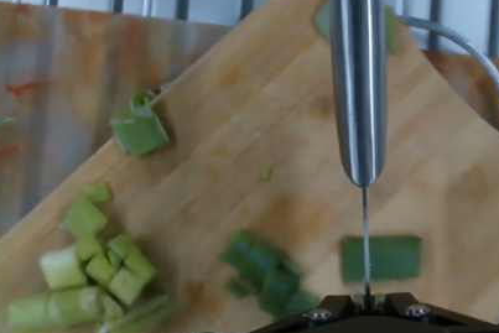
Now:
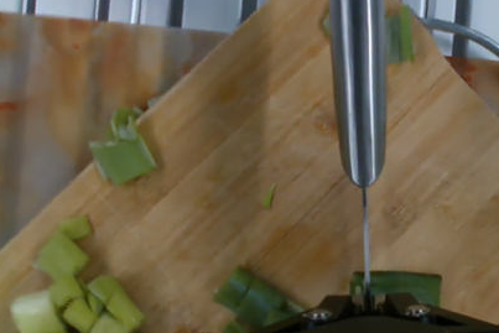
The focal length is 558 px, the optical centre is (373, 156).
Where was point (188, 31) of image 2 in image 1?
[194, 24]
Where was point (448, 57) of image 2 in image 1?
[424, 51]
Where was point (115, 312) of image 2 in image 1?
[132, 267]
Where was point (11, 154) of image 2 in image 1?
[37, 129]
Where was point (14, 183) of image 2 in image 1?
[39, 156]
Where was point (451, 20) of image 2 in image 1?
[426, 18]
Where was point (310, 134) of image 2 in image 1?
[303, 116]
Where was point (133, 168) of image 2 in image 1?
[148, 143]
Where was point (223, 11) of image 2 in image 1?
[224, 7]
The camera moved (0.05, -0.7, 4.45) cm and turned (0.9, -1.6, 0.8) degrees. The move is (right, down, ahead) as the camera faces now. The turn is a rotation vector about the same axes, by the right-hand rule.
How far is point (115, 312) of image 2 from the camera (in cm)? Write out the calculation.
Same point in image 1: (132, 267)
Lens distortion: small
Corrected for the turn = (132, 267) rotated by (-0.9, 1.6, -0.8) degrees = (151, 278)
Disparity in x = 151 − 115 = 36 px
Pixels from centre = 151 − 373 = -222 px
Depth = (focal length × move right − pixels from centre × move ahead) ÷ disparity = (558 × 0.05 − (-222) × 4.45) ÷ 36 = (27.9 − (-987.9)) ÷ 36 = 1015.8 ÷ 36 = 28.2 cm
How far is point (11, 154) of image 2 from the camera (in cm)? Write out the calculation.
Same point in image 1: (37, 129)
Lens distortion: small
Corrected for the turn = (37, 129) rotated by (-0.9, 1.6, -0.8) degrees = (58, 143)
Disparity in x = 58 − 11 = 47 px
Pixels from centre = 58 − 373 = -315 px
Depth = (focal length × move right − pixels from centre × move ahead) ÷ disparity = (558 × 0.05 − (-315) × 4.45) ÷ 47 = (27.9 − (-1401.75)) ÷ 47 = 1429.65 ÷ 47 = 30.4 cm
